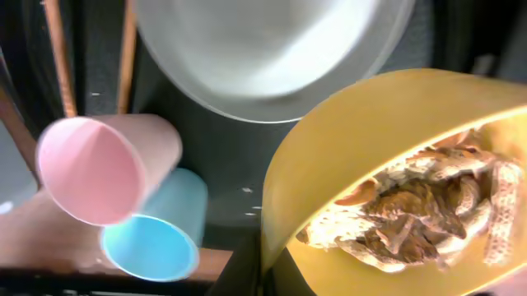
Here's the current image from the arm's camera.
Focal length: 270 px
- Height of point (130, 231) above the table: 0.066 m
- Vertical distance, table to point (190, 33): 0.000 m
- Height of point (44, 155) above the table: 0.083 m
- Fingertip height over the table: 0.158 m
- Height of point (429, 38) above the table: 0.000 m
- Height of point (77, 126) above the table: 0.070 m
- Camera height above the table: 0.223 m
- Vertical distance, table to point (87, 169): 0.072 m
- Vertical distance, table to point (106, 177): 0.069 m
